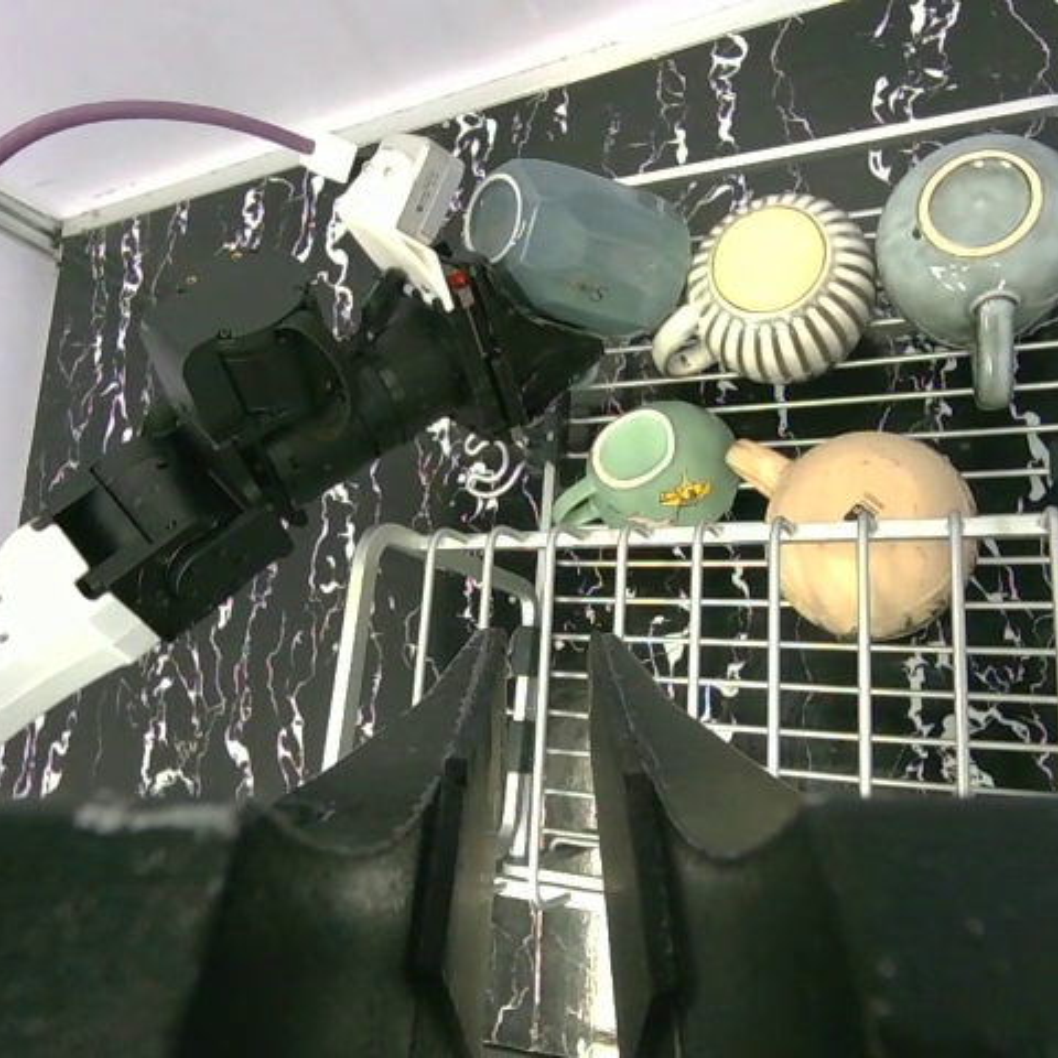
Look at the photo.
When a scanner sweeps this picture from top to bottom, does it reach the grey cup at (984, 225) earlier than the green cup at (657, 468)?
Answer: yes
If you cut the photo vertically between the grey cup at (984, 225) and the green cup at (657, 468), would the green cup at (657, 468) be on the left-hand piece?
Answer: yes
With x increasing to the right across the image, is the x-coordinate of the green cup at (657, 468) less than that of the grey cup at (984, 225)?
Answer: yes
